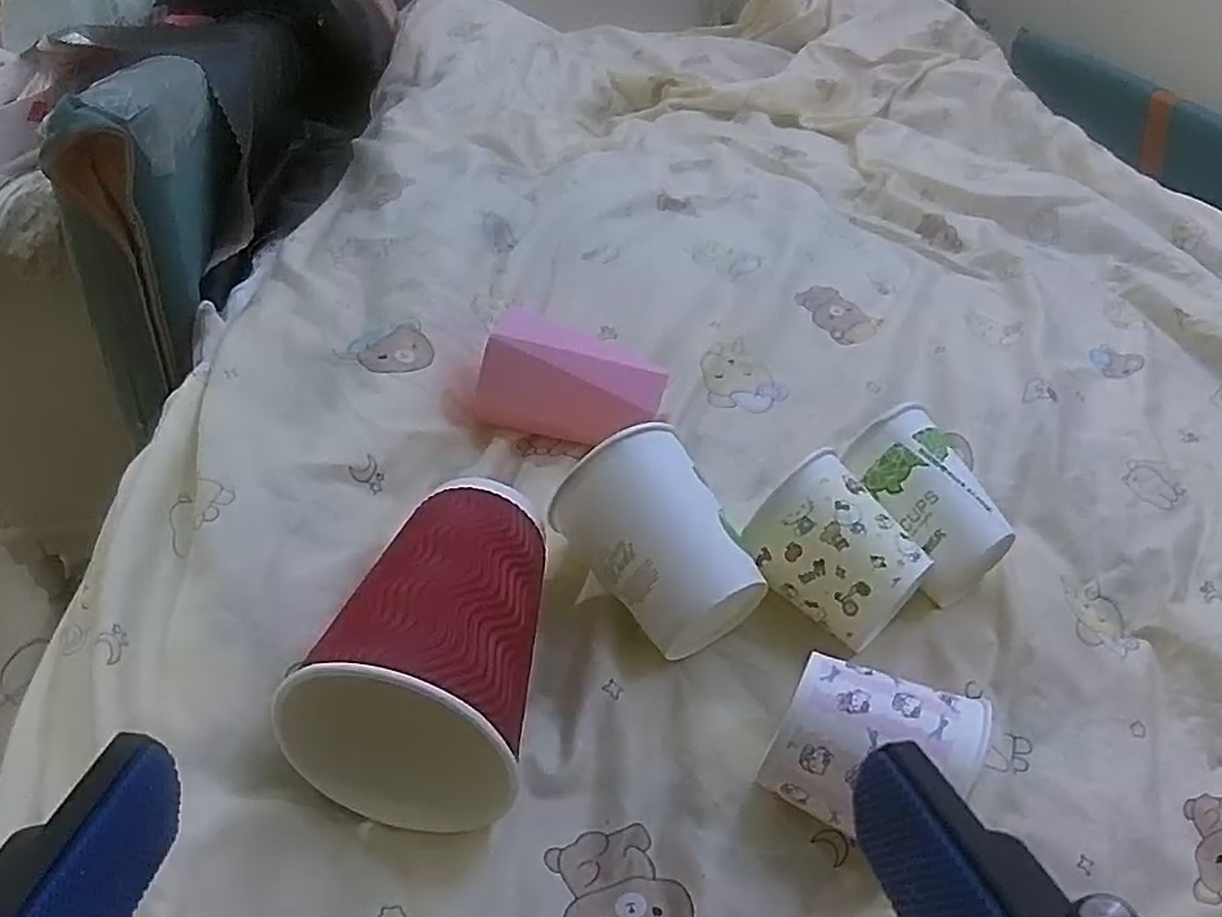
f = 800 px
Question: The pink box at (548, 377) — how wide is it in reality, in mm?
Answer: The pink box at (548, 377): about 59 millimetres.

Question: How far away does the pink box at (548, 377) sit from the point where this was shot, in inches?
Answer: Depth: 16.4 inches.

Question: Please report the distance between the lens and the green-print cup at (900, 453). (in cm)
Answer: The green-print cup at (900, 453) sits about 34.5 centimetres away.

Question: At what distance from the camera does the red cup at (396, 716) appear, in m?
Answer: I'd say 0.241 metres.

